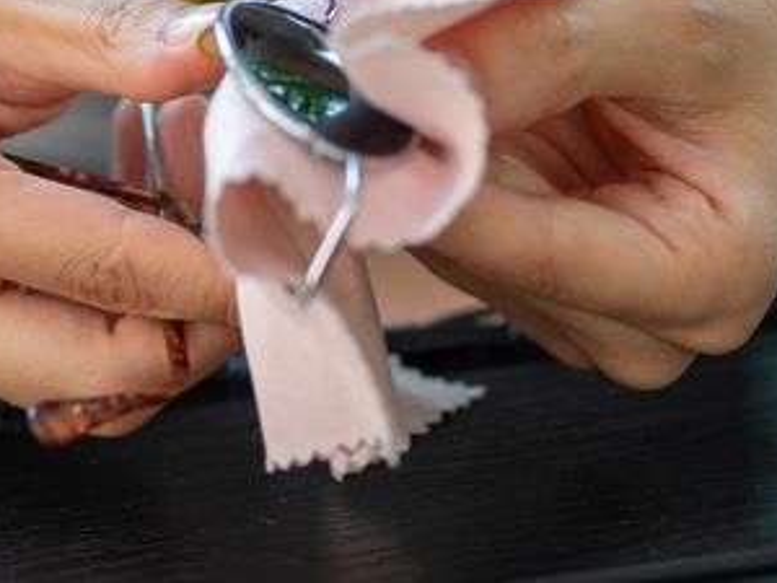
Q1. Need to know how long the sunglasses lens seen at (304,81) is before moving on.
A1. 1.8 inches.

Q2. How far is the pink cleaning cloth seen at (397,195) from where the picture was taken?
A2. 20.7 inches.

